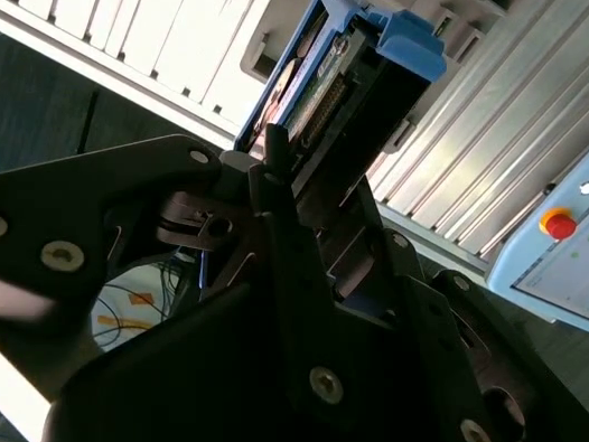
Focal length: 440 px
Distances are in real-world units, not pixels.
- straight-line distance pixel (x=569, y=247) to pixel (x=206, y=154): 582 mm
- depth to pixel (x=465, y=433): 73 mm
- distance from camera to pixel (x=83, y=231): 76 mm
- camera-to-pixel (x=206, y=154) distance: 114 mm
